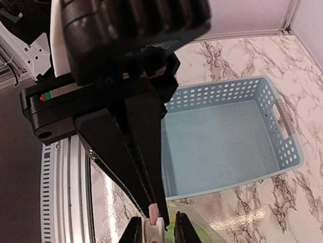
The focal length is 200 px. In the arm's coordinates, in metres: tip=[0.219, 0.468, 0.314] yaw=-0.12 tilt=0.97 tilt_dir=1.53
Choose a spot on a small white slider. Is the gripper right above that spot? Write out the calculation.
Small white slider: pixel (154, 230)
Spot straight below the gripper: (158, 224)
Gap right in the picture ≈ -0.003 m
Gap up in the picture ≈ -0.003 m
Picture right, in the arm's axes = (cos(yaw), sin(yaw)) = (cos(-0.12), sin(-0.12)) = (0.993, -0.120)
Picture up, in the arm's axes = (-sin(yaw), cos(yaw)) = (0.120, 0.993)
Move = gap right × picture right + gap up × picture up = -0.003 × (0.993, -0.120) + (-0.003) × (0.120, 0.993) = (-0.003, -0.003) m
New position = tip + move = (0.219, 0.468) + (-0.003, -0.003) = (0.216, 0.465) m
Distance to move = √((-0.003)² + (-0.003)²) = 0.004 m
Lined up (within 0.02 m)? 0.004 < 0.02, so yes
